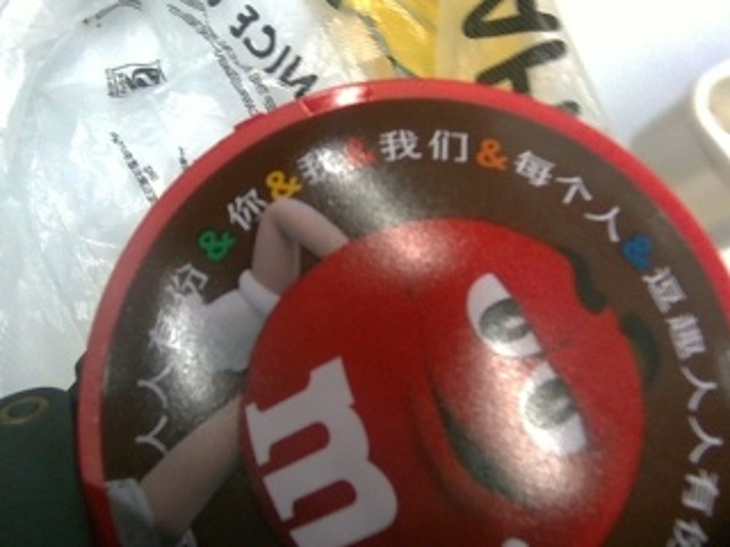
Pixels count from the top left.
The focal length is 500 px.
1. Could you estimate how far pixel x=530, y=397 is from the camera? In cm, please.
about 6.4 centimeters
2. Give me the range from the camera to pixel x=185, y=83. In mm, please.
about 174 millimeters
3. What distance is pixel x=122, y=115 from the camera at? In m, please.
about 0.169 meters
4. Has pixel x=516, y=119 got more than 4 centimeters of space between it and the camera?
yes
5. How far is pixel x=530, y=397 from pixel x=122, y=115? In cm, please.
about 16.5 centimeters
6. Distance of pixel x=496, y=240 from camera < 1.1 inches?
no
